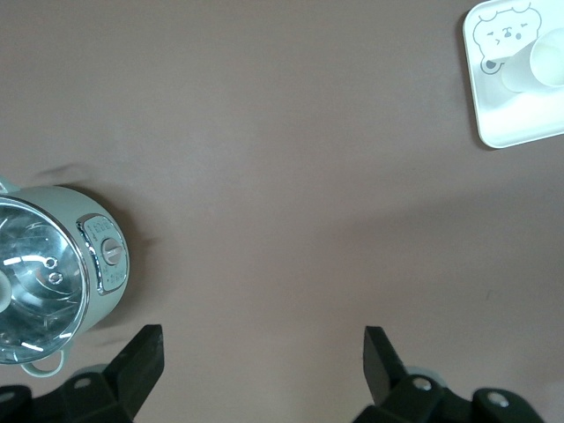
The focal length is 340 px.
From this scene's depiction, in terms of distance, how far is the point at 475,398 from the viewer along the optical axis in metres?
0.100

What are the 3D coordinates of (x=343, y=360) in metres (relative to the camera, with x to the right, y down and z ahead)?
(0.105, 0.261, 0.611)

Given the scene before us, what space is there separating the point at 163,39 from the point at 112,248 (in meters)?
0.340

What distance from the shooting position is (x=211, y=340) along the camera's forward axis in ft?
2.010

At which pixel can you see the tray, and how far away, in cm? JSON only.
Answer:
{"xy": [519, 129], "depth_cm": 54.3}

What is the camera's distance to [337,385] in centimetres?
61.8

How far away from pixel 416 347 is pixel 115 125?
0.642 meters

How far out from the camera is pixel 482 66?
0.532 m

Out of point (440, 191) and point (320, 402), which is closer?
point (440, 191)

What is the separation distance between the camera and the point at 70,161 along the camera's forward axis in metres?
0.574

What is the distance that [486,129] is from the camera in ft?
1.785

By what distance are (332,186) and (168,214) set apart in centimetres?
28.1

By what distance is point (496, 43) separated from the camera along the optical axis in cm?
52.7

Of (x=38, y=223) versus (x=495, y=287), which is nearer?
(x=38, y=223)

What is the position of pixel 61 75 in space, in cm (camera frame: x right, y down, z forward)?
(-36.6, -22.9, 55.3)

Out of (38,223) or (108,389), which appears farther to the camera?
(38,223)

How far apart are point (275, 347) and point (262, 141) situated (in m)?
0.362

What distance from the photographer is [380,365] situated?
4.77 inches
